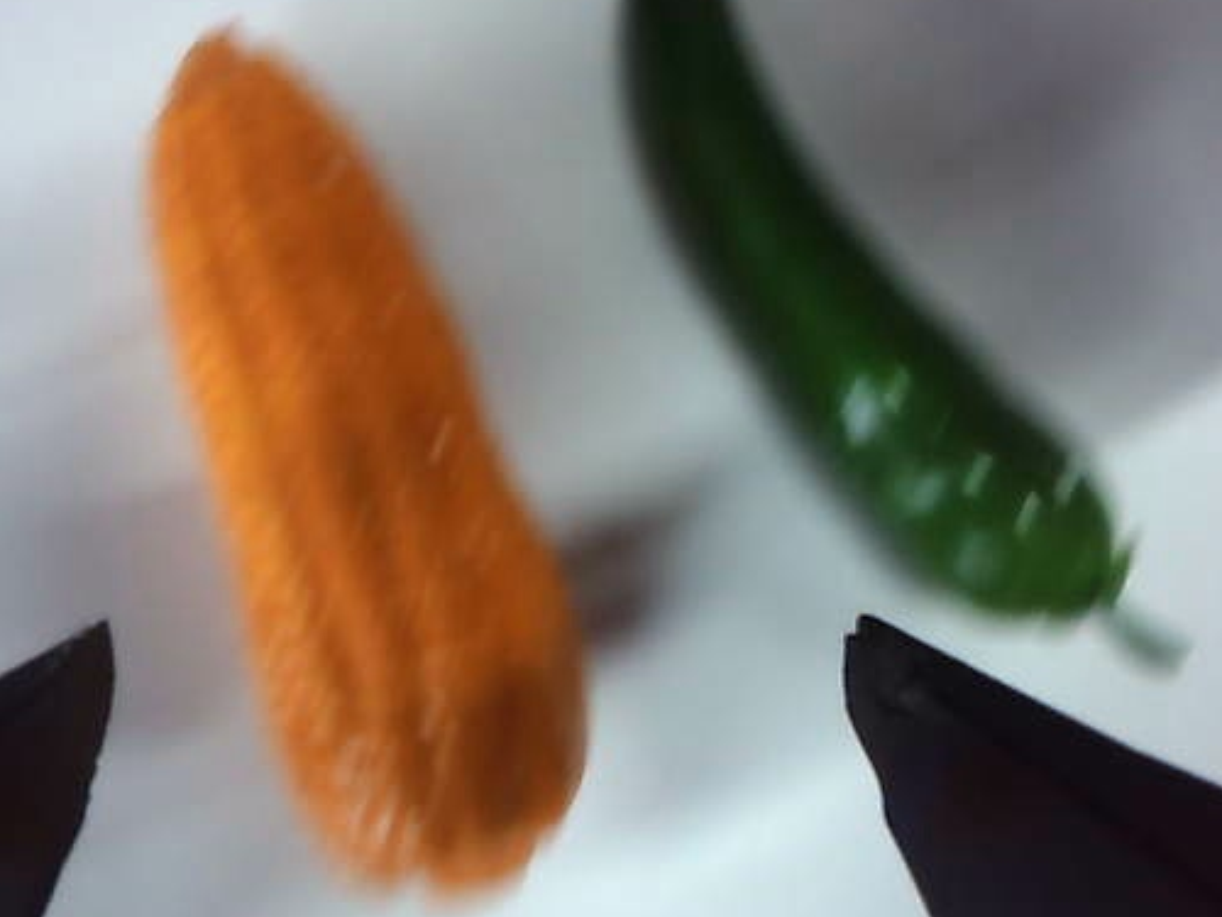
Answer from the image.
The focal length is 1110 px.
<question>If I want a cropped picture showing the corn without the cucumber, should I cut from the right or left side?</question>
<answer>Right.</answer>
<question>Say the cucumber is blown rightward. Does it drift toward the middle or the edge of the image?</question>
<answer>The edge.</answer>
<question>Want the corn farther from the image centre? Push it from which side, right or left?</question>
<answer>Right.</answer>
